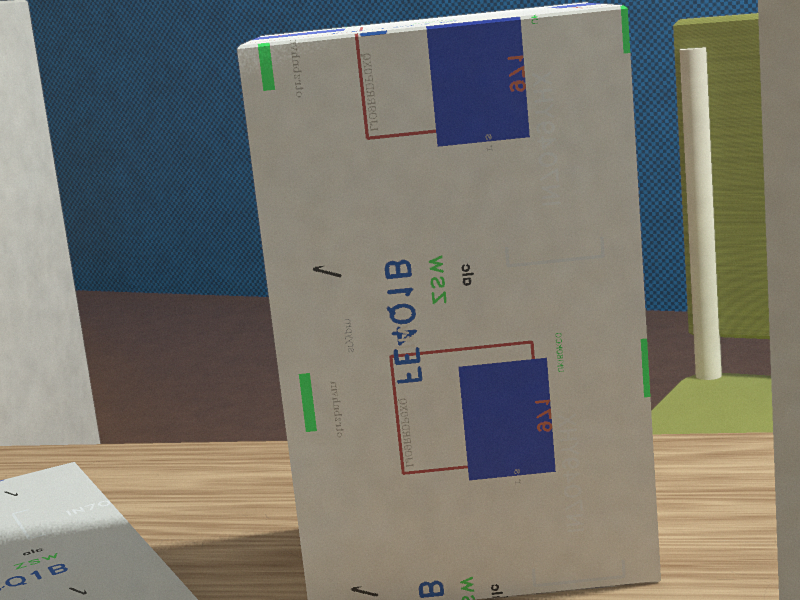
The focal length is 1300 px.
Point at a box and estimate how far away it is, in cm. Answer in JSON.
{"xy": [458, 302], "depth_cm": 34.7}
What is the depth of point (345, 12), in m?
3.724
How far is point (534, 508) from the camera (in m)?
0.361
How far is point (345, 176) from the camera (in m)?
0.338
